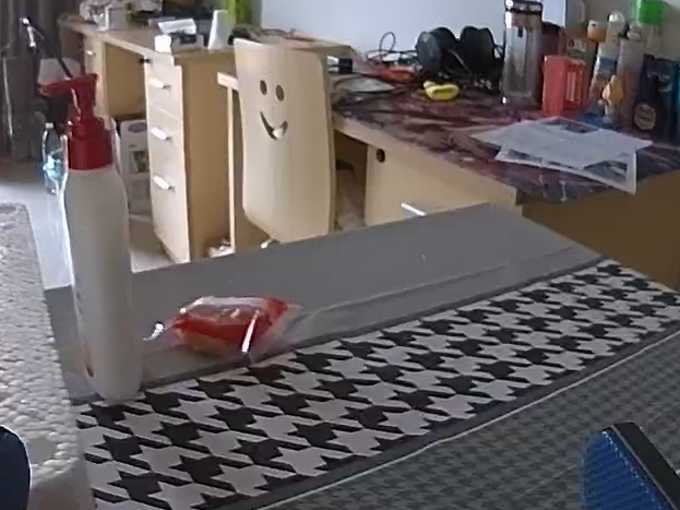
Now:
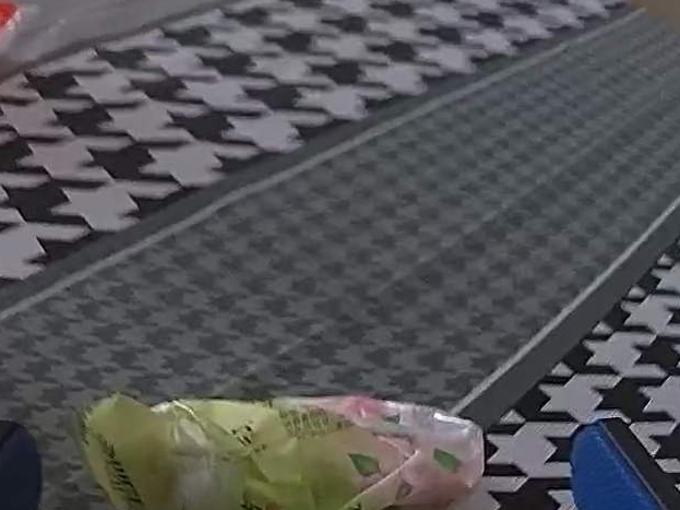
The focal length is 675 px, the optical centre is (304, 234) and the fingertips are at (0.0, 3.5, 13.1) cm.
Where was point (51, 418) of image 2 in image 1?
out of view
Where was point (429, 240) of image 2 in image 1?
[547, 473]
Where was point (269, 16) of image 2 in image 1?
[451, 327]
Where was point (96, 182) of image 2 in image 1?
[353, 428]
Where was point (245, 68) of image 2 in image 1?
[437, 364]
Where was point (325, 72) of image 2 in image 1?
[489, 369]
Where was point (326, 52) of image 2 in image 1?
[489, 356]
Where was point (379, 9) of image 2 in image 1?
[524, 324]
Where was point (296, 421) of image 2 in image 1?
out of view
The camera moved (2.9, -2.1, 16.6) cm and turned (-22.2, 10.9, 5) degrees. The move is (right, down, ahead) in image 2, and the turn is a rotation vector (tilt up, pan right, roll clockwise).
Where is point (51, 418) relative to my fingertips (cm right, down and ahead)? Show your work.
In image 1: out of view, so can't triangulate
Depth: about 16.1 cm
Right of the camera: about -6.5 cm
Down from the camera: about 4.7 cm
Offset = (right, down, depth) - fingertips = (-6.5, 4.7, 16.1) - (0.0, 3.5, 13.1) = (-6.5, 1.2, 3.0) cm
Between the fingers? no
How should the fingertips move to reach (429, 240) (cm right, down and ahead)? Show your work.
In image 1: (547, 473)
Lens distortion: too large to triangulate
Depth: about 21.4 cm
Right of the camera = (x - centre x) * depth / focal length = (429 - 304) * 21.4 / 675 = 4.0 cm
Down from the camera = (y - centre y) * depth / focal length = (240 - 234) * 21.4 / 675 = 0.2 cm
Offset = (right, down, depth) - fingertips = (4.0, 0.2, 21.4) - (0.0, 3.5, 13.1) = (4.0, -3.3, 8.3) cm
Between the fingers? no
